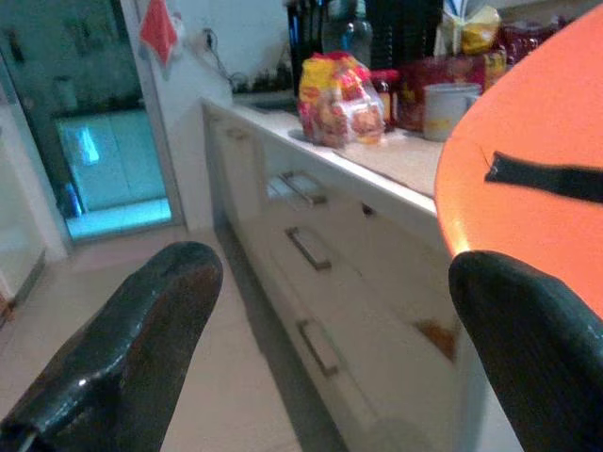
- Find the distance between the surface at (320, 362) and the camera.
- 0.989 m
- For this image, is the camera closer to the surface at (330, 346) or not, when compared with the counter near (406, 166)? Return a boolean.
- false
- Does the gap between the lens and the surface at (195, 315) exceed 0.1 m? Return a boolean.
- false
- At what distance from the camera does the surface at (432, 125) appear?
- 0.628 m
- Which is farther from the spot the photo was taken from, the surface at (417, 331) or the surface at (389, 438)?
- the surface at (389, 438)
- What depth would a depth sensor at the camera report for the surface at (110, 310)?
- 0.068 m
